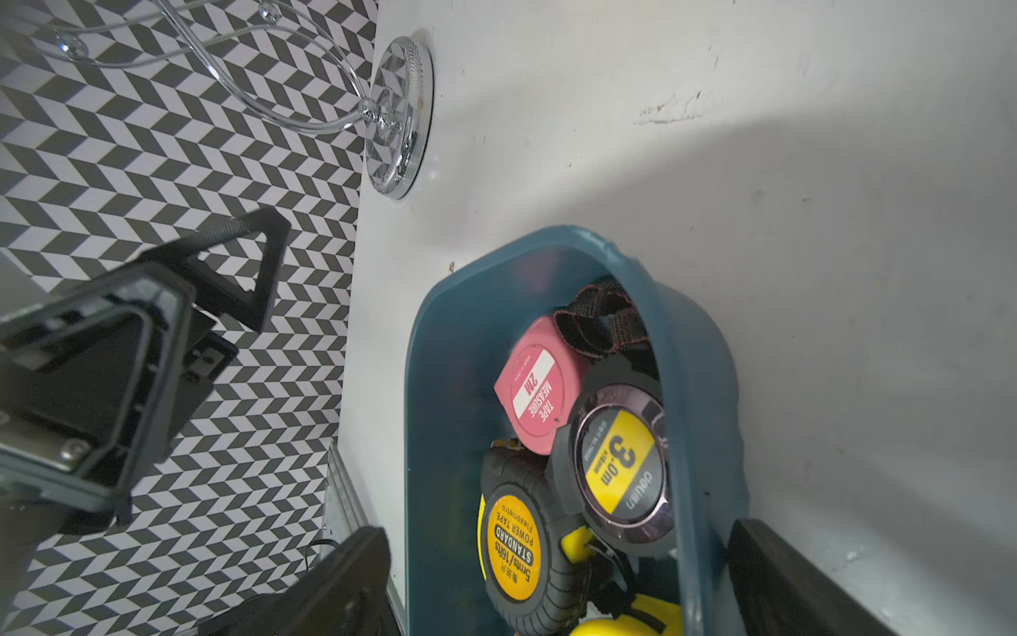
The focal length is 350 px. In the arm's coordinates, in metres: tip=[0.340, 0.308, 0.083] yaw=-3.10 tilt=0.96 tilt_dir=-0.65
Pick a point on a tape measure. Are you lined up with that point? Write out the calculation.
Tape measure: at (622, 468)
Where the gripper would land, going straight down: (630, 498)
Error right in the picture ≈ -0.004 m
Error up in the picture ≈ 0.008 m
Picture right, in the arm's axes = (cos(yaw), sin(yaw)) = (cos(-3.10), sin(-3.10)) = (-0.999, -0.042)
Picture up, in the arm's axes = (-sin(yaw), cos(yaw)) = (0.042, -0.999)
Move = error right × picture right + error up × picture up = -0.004 × (-0.999, -0.042) + 0.008 × (0.042, -0.999) = (0.004, -0.008) m
New position = tip + move = (0.340, 0.308) + (0.004, -0.008) = (0.344, 0.300) m
Length of the move = √(0.004² + (-0.008)²) = 0.009 m
Lined up (within 0.02 m)? 0.009 < 0.02, so yes
